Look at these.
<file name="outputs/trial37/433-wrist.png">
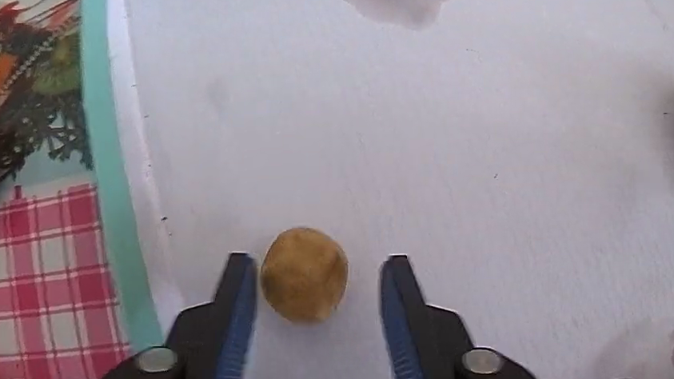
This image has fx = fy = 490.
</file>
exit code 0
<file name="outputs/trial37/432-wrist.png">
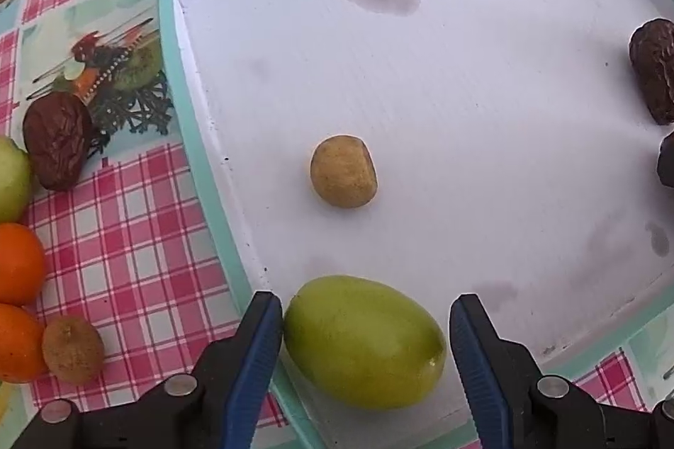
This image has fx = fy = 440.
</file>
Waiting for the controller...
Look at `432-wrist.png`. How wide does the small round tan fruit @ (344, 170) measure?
2.3cm

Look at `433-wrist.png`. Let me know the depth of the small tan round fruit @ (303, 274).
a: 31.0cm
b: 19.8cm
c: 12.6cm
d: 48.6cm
c

